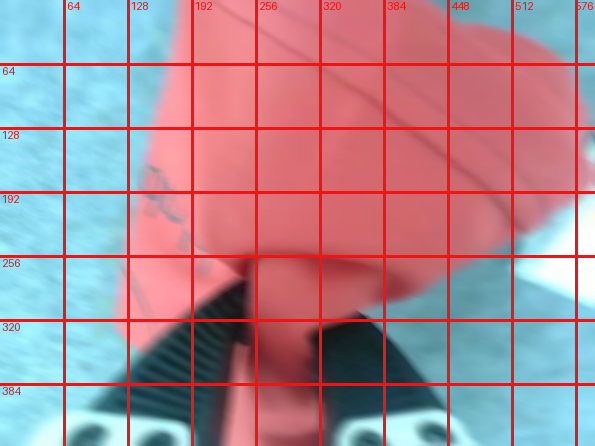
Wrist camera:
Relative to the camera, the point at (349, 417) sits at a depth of 82mm.
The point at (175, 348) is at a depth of 97mm.
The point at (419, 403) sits 84mm from the camera.
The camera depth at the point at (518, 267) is 194mm.
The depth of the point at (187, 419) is 80mm.
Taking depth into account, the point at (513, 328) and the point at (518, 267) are 33mm apart.
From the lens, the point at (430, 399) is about 85mm away.
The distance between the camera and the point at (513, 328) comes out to 204mm.
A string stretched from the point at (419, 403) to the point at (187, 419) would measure 46mm.
